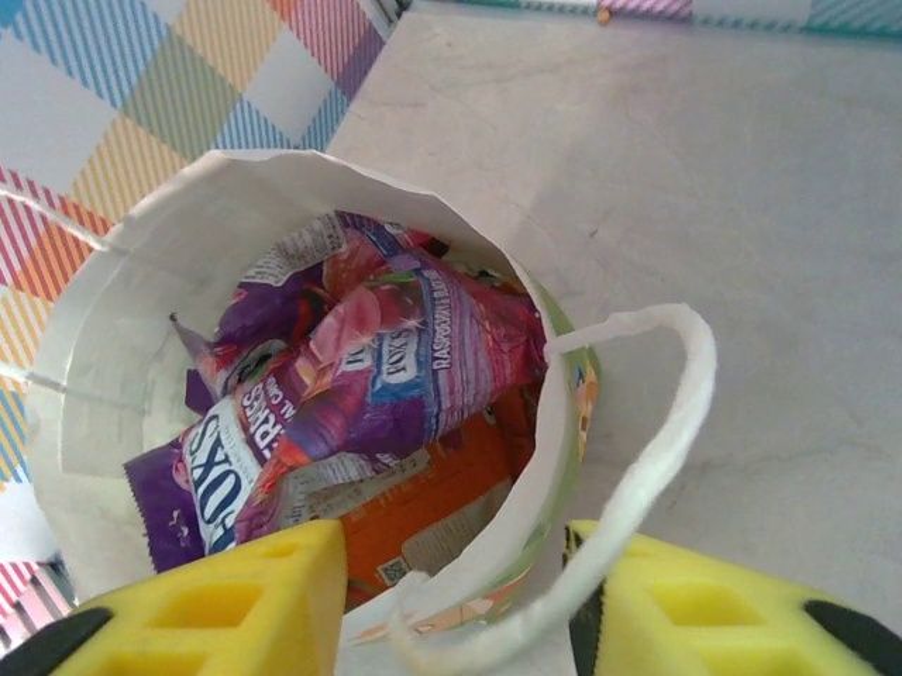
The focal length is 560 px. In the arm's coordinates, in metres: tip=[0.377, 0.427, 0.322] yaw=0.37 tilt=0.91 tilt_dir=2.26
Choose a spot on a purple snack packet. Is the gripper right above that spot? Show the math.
Purple snack packet: pixel (158, 472)
Spot straight below the gripper: (537, 554)
Offset right in the picture ≈ -0.162 m
Offset up in the picture ≈ 0.033 m
Picture right, in the arm's axes = (cos(yaw), sin(yaw)) = (cos(0.37), sin(0.37)) = (0.932, 0.362)
Picture up, in the arm's axes = (-sin(yaw), cos(yaw)) = (-0.362, 0.932)
Move = offset right × picture right + offset up × picture up = -0.162 × (0.932, 0.362) + 0.033 × (-0.362, 0.932) = (-0.163, -0.028) m
Target = tip + move = (0.377, 0.427) + (-0.163, -0.028) = (0.214, 0.399) m
Length of the move = √((-0.163)² + (-0.028)²) = 0.165 m
Lined up (within 0.02 m)? 0.165 ≥ 0.02, so no
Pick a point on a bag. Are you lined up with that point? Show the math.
Bag: pixel (110, 365)
Spot straight below the gripper: (537, 554)
Offset right in the picture ≈ -0.210 m
Offset up in the picture ≈ 0.088 m
Picture right, in the arm's axes = (cos(yaw), sin(yaw)) = (cos(0.37), sin(0.37)) = (0.932, 0.362)
Picture up, in the arm's axes = (-sin(yaw), cos(yaw)) = (-0.362, 0.932)
Move = offset right × picture right + offset up × picture up = -0.210 × (0.932, 0.362) + 0.088 × (-0.362, 0.932) = (-0.228, 0.006) m
Target = tip + move = (0.377, 0.427) + (-0.228, 0.006) = (0.149, 0.433) m
Length of the move = √((-0.228)² + 0.006²) = 0.228 m
Lined up (within 0.02 m)? 0.228 ≥ 0.02, so no
